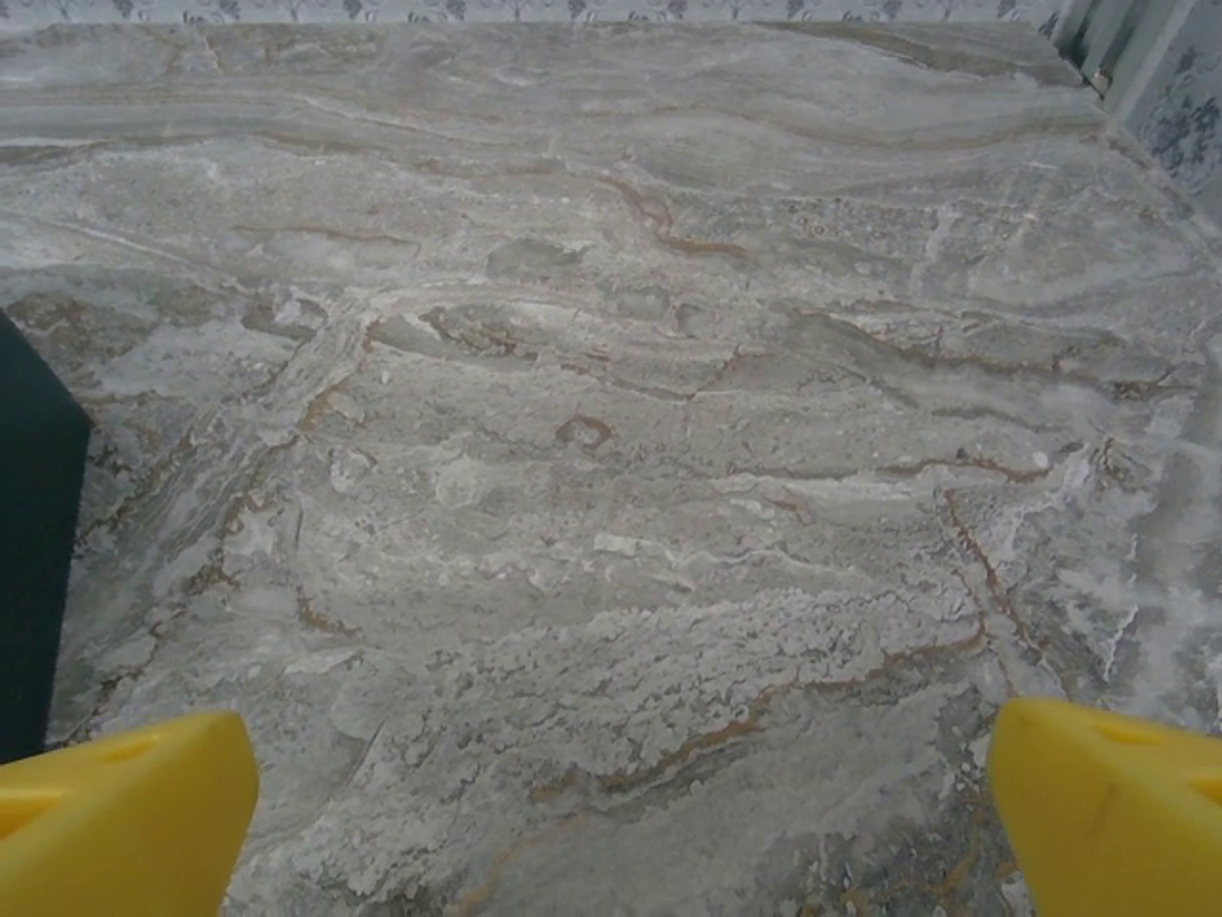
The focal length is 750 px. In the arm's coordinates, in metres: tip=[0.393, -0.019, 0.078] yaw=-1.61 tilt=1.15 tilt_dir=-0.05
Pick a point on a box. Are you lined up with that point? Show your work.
Box: pixel (29, 554)
Spot straight below the gripper: (614, 859)
Gap right in the image ~ -0.129 m
Gap up in the image ~ 0.058 m
Image right, in the arm's axes = (cos(yaw), sin(yaw)) = (cos(-1.61), sin(-1.61)) = (-0.039, -0.999)
Image up, in the arm's axes = (-sin(yaw), cos(yaw)) = (0.999, -0.039)
Move = gap right * image right + gap up * image up = -0.129 * (-0.039, -0.999) + 0.058 * (0.999, -0.039) = (0.063, 0.127) m
Goal = tip + move = (0.393, -0.019) + (0.063, 0.127) = (0.456, 0.108) m
Distance to move = sqrt(0.063**2 + 0.127**2) = 0.142 m
Lined up (within 0.02 m)? 0.142 >= 0.02, so no
